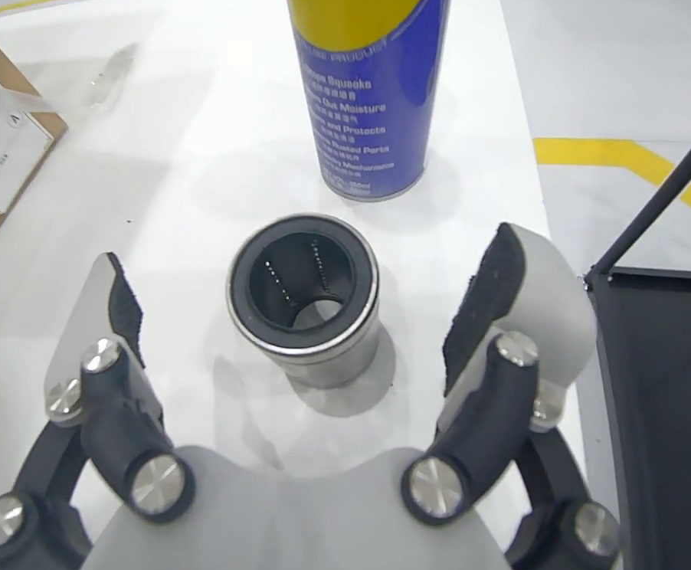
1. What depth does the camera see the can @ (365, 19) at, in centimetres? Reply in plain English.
The camera is separated from the can @ (365, 19) by 11.8 centimetres.
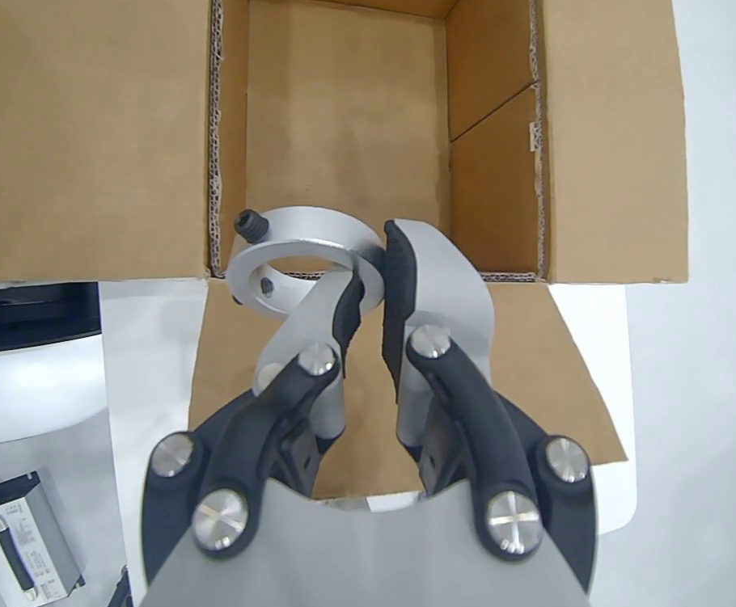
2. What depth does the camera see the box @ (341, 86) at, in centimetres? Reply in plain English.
The camera is separated from the box @ (341, 86) by 38.4 centimetres.
